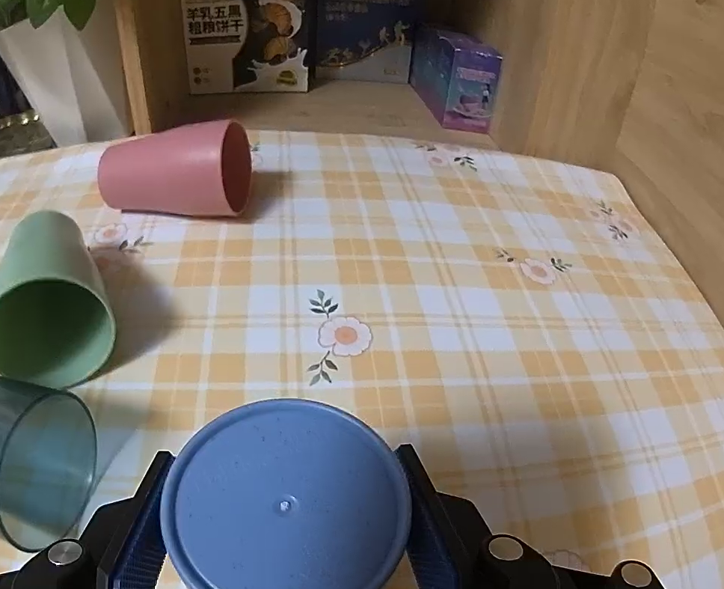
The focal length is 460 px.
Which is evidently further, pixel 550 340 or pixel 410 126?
pixel 410 126

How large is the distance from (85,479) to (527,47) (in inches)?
22.10

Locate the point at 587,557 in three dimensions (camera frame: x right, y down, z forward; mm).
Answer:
(116, 120, 179)

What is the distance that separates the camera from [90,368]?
0.213 metres

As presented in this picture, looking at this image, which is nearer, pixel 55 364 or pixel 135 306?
pixel 55 364

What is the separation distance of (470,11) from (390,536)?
2.303ft

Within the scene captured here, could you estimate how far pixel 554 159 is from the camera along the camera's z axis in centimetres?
50.4

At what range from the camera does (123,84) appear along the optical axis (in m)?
0.421

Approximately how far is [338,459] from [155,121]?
1.498 ft

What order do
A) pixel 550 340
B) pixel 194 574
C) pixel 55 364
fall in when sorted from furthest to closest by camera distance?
1. pixel 550 340
2. pixel 55 364
3. pixel 194 574

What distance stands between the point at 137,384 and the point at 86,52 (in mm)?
367

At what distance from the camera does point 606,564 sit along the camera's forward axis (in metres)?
0.177

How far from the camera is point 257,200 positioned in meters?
0.353

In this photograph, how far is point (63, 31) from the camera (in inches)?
12.98

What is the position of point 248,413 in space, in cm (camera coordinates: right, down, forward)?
(-2.5, 2.7, 10.0)

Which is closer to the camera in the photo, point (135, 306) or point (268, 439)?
point (268, 439)

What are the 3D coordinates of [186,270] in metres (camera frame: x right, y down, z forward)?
(-0.113, -0.017, 0.285)

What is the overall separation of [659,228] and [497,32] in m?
0.307

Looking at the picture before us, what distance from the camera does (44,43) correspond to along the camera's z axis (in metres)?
0.331

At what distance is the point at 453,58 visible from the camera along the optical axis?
20.08 inches

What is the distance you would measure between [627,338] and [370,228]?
207 millimetres

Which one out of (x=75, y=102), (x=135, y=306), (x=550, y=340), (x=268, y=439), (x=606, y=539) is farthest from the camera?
(x=75, y=102)

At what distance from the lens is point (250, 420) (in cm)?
9.9
